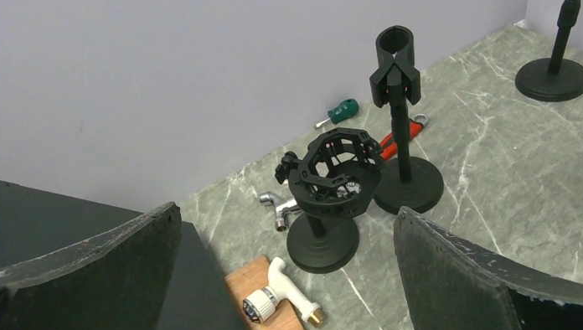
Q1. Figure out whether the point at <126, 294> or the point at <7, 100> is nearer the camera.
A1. point at <126, 294>

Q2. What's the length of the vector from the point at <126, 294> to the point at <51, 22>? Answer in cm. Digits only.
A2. 49.6

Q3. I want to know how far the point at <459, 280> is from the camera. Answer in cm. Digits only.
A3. 8.7

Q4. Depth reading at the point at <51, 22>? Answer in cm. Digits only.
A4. 46.6

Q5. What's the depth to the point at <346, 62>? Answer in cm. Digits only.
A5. 67.0

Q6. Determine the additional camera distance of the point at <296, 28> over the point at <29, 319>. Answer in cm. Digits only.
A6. 52.9

